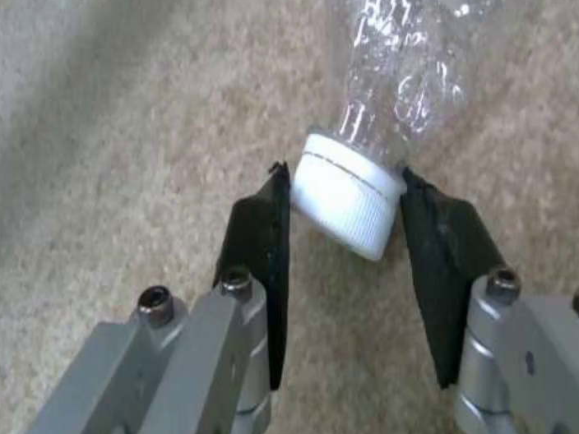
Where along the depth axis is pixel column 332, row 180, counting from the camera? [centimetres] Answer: about 11.0 cm
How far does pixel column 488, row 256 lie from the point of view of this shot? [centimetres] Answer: about 8.6 cm
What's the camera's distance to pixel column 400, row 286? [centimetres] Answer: about 12.5 cm
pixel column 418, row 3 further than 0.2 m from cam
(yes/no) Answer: no
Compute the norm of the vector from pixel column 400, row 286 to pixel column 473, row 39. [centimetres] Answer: about 6.1 cm
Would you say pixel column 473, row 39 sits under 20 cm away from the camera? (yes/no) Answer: yes
